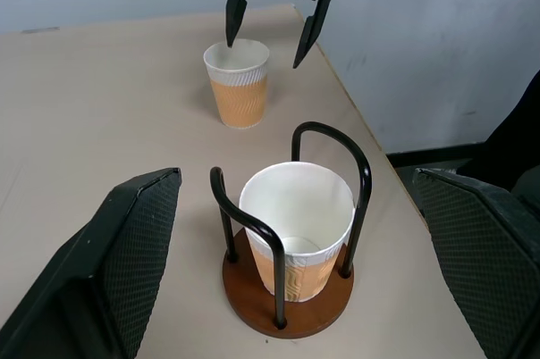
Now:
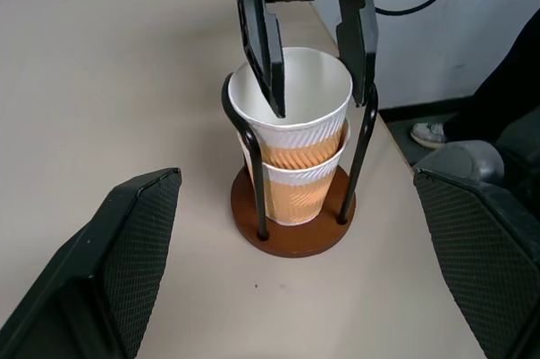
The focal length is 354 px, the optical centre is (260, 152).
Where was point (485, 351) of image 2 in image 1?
on the gripper
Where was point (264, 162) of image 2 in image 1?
moved
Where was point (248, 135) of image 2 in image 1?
moved
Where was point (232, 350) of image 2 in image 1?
out of view
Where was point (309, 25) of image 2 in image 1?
[320, 76]
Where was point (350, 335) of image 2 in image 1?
out of view
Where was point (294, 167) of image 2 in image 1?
moved
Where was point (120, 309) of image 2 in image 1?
on the gripper
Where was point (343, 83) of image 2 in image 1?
moved
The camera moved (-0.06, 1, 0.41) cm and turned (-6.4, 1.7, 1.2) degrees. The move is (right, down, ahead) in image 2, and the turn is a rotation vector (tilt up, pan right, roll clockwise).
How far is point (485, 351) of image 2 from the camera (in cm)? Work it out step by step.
Same point in image 1: it moves with the camera, so can't triangulate
Depth ≈ 7.2 cm
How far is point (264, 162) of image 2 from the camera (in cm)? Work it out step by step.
Same point in image 1: it moved, so can't triangulate
Depth ≈ 21.3 cm
